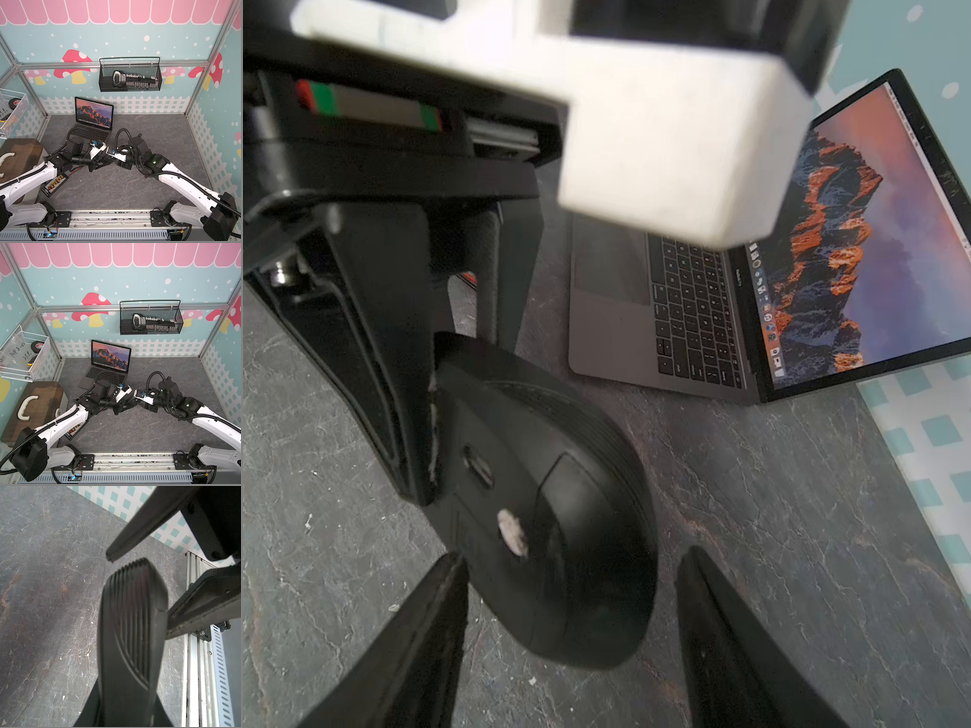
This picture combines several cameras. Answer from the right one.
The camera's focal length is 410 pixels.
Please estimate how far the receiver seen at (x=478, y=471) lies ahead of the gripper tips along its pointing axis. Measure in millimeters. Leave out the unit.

13

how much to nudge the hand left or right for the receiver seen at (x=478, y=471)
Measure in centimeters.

2.3 left

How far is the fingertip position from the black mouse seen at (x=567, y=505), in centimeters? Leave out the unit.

2.8

